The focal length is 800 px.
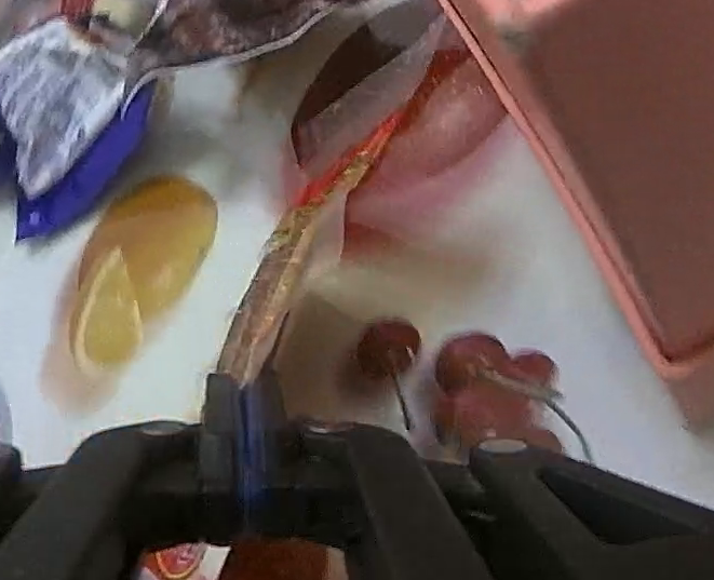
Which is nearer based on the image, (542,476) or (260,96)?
(542,476)

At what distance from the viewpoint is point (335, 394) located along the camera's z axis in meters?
0.218

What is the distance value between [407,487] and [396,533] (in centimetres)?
1.1

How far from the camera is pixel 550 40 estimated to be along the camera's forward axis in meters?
0.077

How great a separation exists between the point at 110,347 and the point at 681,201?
0.219 meters

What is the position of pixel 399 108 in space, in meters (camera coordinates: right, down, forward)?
(0.014, -0.059, 0.257)

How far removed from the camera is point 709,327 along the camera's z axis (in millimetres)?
126

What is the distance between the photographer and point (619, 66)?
81 mm

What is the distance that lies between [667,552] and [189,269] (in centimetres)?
22.3

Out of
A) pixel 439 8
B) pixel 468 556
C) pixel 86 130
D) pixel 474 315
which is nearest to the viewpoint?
pixel 468 556

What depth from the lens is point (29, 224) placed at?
0.320 meters

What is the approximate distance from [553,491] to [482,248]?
0.433 feet

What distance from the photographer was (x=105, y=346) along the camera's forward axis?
274 mm

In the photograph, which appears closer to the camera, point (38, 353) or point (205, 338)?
point (205, 338)

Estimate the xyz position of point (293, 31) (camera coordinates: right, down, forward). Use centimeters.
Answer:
(-2.0, -8.7, 26.1)

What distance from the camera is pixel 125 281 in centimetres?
28.6

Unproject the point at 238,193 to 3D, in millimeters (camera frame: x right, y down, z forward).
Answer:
(-42, -34, 279)

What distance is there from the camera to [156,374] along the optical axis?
0.839ft

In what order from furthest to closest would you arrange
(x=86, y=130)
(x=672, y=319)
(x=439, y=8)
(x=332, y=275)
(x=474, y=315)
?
(x=86, y=130) > (x=439, y=8) > (x=332, y=275) > (x=474, y=315) > (x=672, y=319)

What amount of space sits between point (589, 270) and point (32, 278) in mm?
227

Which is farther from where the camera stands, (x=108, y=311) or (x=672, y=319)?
(x=108, y=311)

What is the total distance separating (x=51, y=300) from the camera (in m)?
0.304
